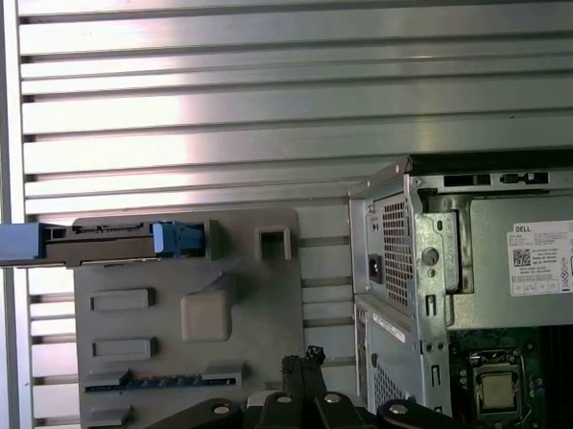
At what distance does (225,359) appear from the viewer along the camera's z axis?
36.1 cm

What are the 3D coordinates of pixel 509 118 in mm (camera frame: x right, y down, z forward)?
(228, -98, 393)

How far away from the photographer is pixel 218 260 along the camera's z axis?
0.366m

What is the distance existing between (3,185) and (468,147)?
1.536 ft

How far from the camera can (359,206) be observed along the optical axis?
36.9 centimetres

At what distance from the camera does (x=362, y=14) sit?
0.391m

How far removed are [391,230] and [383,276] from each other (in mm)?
47

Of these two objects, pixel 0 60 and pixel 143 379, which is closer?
pixel 143 379

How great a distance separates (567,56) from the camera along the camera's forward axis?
39.9 centimetres

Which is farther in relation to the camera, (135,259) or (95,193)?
(95,193)

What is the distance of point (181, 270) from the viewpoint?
362 millimetres

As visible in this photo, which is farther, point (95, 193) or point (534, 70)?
point (534, 70)

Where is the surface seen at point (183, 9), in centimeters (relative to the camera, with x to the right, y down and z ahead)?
(-10.4, -20.8, 38.4)

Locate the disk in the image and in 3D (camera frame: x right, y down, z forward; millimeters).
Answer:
[96, 243], at (-110, 17, 216)

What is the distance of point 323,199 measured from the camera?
380mm

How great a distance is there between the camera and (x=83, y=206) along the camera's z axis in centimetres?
37.0

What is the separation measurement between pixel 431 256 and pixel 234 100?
0.845ft

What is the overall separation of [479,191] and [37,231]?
0.252 metres
